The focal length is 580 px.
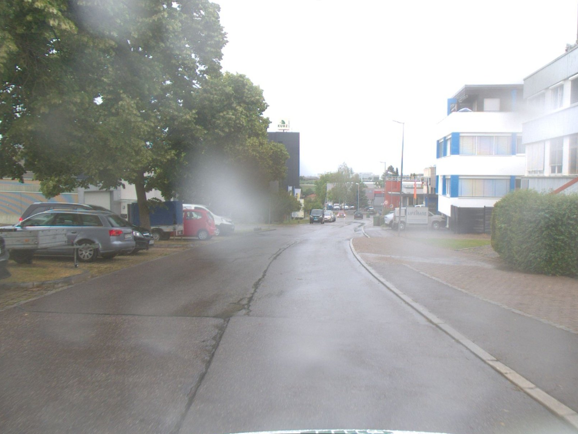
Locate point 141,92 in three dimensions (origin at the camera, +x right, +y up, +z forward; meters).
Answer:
(-3.29, 2.65, 13.19)

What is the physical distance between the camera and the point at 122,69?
42.5 feet

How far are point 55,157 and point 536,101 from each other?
10914 mm

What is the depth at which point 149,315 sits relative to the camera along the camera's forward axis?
910 cm

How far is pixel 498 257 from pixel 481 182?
91.3ft

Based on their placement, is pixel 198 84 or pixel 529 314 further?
pixel 198 84

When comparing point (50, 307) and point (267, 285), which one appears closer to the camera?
point (50, 307)

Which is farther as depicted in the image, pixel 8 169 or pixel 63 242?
pixel 63 242

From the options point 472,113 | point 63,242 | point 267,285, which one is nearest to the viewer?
point 267,285

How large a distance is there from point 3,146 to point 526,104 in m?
11.6

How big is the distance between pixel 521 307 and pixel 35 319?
762 centimetres

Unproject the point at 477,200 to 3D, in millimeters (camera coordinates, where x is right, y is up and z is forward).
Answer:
(14901, 1228, 45595)

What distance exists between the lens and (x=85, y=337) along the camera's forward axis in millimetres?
7338

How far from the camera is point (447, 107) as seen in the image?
50.6 m

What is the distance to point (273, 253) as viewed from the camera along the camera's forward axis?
22.8m

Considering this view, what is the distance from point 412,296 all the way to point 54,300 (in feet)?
21.6

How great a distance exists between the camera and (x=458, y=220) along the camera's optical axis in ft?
139

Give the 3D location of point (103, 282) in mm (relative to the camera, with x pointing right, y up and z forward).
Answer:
(-4075, -1370, 13074)

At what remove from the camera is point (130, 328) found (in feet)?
26.0

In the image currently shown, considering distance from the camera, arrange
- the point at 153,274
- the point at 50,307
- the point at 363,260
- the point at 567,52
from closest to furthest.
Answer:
1. the point at 567,52
2. the point at 50,307
3. the point at 153,274
4. the point at 363,260

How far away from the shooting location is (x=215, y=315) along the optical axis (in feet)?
29.4

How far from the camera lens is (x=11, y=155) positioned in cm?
1446

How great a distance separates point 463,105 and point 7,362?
48.8 m
